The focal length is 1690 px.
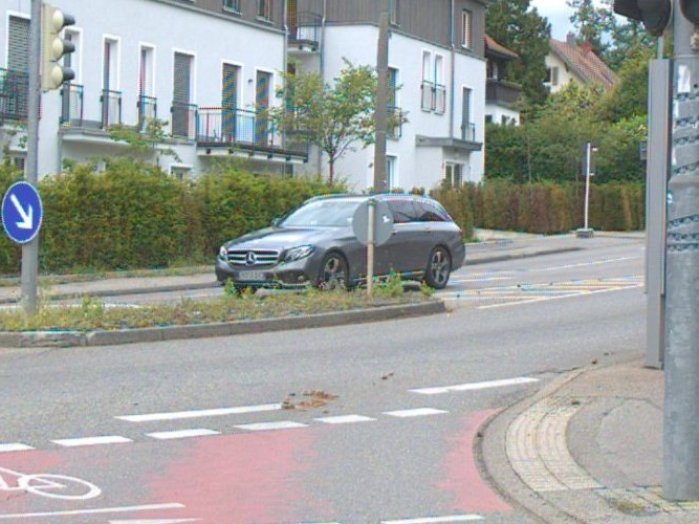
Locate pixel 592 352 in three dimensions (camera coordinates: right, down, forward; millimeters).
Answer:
(2434, 868, 16896)

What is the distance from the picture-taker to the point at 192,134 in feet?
160

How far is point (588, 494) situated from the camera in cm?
911

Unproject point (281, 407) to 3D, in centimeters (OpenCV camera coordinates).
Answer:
(-50, 101, 1246)

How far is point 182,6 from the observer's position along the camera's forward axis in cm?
4783

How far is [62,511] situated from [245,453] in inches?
86.3

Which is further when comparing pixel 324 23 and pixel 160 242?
pixel 324 23

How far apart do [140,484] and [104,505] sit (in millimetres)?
615

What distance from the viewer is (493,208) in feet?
188

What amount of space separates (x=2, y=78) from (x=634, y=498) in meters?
33.2

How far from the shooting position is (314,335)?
1834cm

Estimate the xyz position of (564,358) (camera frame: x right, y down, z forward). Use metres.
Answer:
(2.09, 0.89, 16.41)

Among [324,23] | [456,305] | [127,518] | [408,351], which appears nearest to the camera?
[127,518]

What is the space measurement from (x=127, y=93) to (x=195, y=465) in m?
36.3

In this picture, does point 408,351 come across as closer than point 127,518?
No

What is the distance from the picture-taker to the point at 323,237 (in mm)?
24501

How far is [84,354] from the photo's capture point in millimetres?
16189

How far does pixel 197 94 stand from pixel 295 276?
90.7 feet

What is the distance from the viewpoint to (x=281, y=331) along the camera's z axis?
1895 centimetres

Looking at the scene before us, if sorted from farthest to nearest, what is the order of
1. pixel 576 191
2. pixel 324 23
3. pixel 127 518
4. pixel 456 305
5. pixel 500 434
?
pixel 576 191, pixel 324 23, pixel 456 305, pixel 500 434, pixel 127 518

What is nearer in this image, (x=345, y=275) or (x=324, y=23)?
(x=345, y=275)

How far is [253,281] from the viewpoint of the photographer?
69.7 ft

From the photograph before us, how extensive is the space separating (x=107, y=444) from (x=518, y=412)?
3.37 metres
